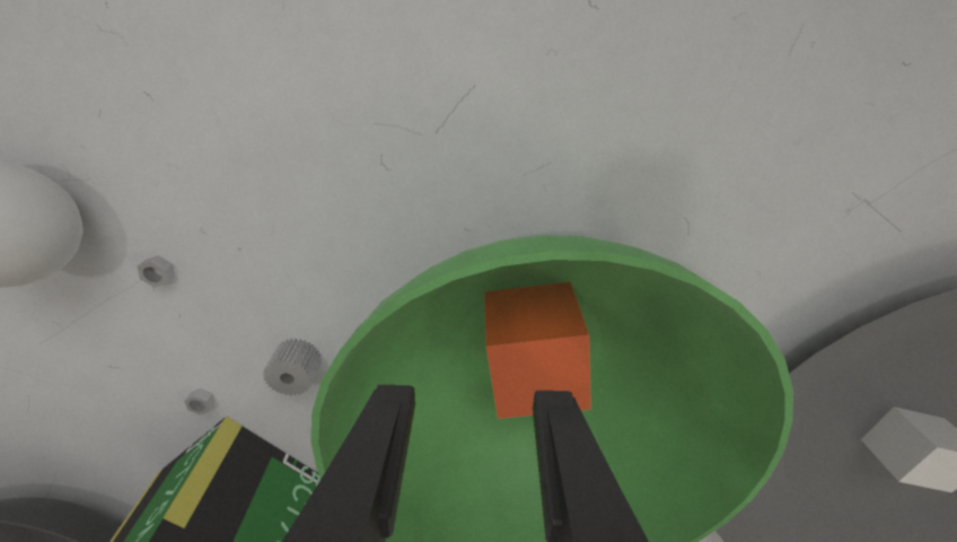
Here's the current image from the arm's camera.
Operator: fingertips—the cube seen at (x=536, y=346) distance?
Robot: about 9.1cm
Operator: Which way, and how far, should the hand shift sideways to be centered on the block seen at (x=916, y=448)?
Robot: 24.2cm right
Operator: distance gripper fingertips→the nut seen at (x=151, y=276)?
Robot: about 20.3cm
Operator: from the fingertips, is the plate seen at (x=834, y=424) under 20cm away
True or false?
Robot: false
